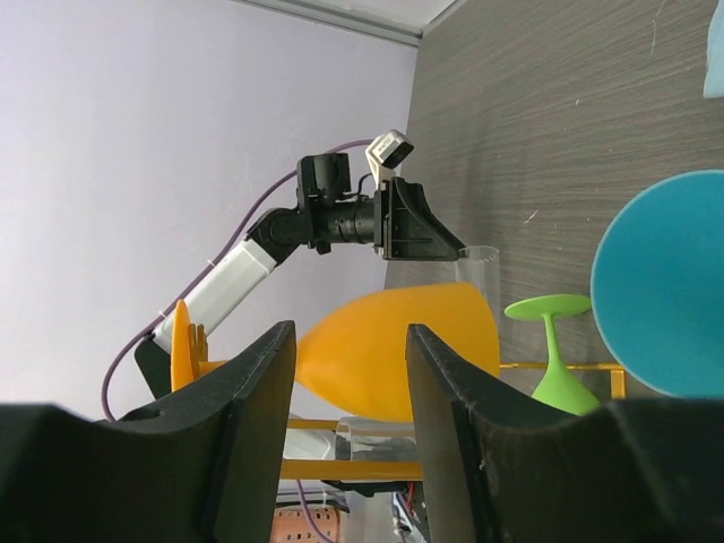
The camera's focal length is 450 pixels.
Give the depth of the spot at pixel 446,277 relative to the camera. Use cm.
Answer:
roughly 67.0 centimeters
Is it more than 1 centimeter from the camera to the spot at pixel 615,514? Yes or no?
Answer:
yes
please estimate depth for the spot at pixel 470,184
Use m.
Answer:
roughly 0.628 meters
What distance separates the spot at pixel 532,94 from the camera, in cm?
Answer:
roughly 51.5 centimeters
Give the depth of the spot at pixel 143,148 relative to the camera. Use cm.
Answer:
roughly 80.7 centimeters
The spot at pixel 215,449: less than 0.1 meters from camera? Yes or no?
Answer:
yes
